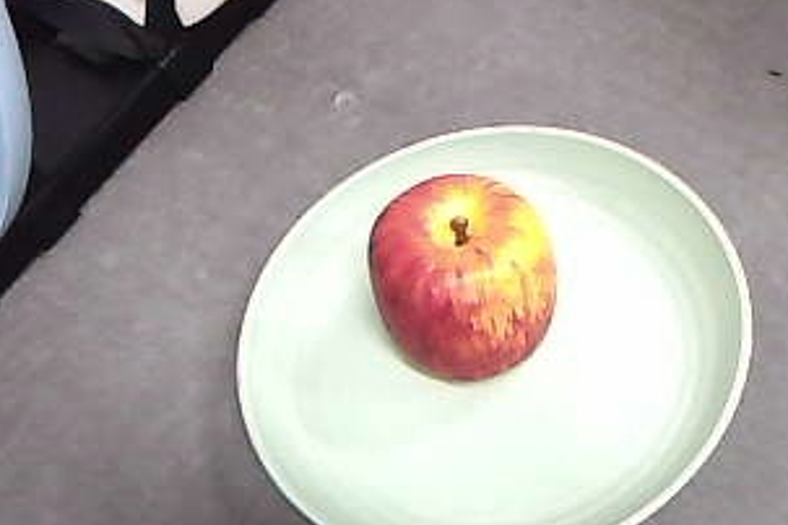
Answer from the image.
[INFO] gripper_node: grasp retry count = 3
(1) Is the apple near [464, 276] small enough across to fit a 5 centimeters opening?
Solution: No.
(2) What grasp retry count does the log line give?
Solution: The log line gives a grasp retry count of 3.
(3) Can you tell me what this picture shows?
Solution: It shows a red and yellow apple on a pale green round dish, set on a grey surface.
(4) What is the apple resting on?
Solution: A pale green dish
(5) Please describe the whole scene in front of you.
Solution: A red and yellow apple with a short brown stem sits on a round, pale mint-green dish with a raised rim. The dish is on a plain grey surface. At the upper left there are some black shapes and part of a light blue object, cut off by the edge of the view.
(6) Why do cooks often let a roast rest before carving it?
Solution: Resting helps the meat hold on to its juices when it is cut.
